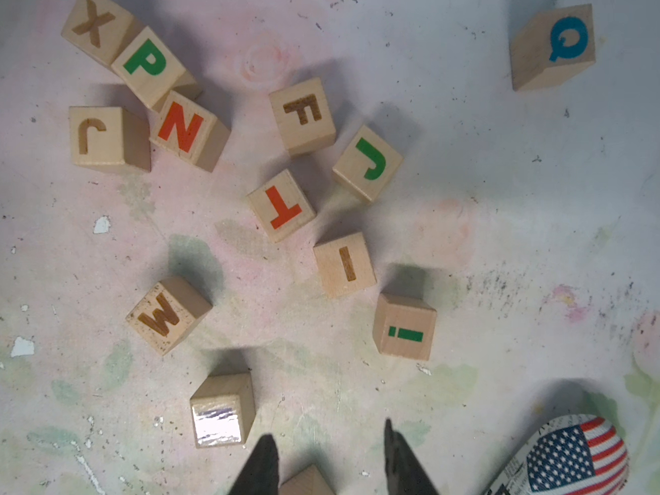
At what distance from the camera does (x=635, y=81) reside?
0.728 feet

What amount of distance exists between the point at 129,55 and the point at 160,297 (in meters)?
0.13

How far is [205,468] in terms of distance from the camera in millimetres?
229

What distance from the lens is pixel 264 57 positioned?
8.47 inches

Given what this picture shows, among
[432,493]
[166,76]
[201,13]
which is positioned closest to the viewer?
[432,493]

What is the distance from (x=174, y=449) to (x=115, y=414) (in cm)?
4.6

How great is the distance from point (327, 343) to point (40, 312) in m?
0.19

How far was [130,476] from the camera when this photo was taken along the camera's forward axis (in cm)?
22.8

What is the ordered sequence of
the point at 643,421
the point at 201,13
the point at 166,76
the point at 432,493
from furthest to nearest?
the point at 643,421 > the point at 201,13 > the point at 166,76 > the point at 432,493

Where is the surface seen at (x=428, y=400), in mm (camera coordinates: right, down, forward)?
(66, 97, 230)

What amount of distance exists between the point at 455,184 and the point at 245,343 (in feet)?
0.55

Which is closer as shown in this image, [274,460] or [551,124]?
[274,460]

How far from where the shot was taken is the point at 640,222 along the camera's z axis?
0.23 metres

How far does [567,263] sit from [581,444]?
102mm

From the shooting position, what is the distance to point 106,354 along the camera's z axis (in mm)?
223

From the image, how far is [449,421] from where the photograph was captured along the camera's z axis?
23.1 cm

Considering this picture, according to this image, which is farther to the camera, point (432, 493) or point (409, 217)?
point (409, 217)

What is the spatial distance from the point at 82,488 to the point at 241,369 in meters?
0.14

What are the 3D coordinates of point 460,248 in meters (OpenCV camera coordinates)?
(0.086, 0.001, 0.225)

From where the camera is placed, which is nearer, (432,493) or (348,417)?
(432,493)

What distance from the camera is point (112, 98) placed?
21.4 cm

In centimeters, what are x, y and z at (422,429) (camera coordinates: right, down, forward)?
(6.2, 11.5, 23.0)

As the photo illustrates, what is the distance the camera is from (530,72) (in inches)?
7.98
